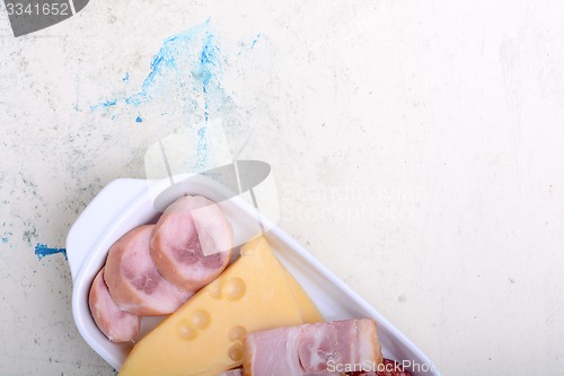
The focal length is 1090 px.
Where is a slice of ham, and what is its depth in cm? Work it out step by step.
Pixel: (192, 243)
Edges: (184, 289), (200, 197)
Size in pixels = sqrt((200 - 184)^2 + (289 - 197)^2) = 93 px
Actual size ≈ 5.2 cm
Depth = focal length * actual size / size in pixels = 1090 * 5.2 / 93 = 60.9 cm
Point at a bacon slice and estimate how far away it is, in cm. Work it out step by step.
Pixel: (311, 348)
Edges: (245, 357), (377, 340)
Size in pixels = sqrt((377 - 245)^2 + (357 - 340)^2) = 133 px
Actual size ≈ 7.2 cm
Depth = focal length * actual size / size in pixels = 1090 * 7.2 / 133 = 59.0 cm
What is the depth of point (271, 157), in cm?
65.3
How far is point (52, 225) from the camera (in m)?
0.646
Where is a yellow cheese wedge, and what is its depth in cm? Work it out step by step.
Pixel: (223, 318)
Edges: (120, 375), (289, 276)
Size in pixels = sqrt((289 - 120)^2 + (375 - 276)^2) = 196 px
Actual size ≈ 10.8 cm
Depth = focal length * actual size / size in pixels = 1090 * 10.8 / 196 = 60.1 cm
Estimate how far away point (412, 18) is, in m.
0.658
